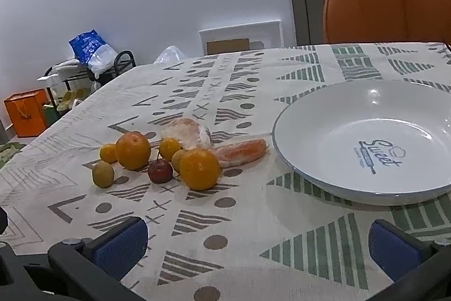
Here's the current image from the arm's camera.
(1) Length of the straight line joining the white plate at [371, 142] and the yellow-green fruit at [103, 174]?
1: 11in 2: 24in
Solution: 1
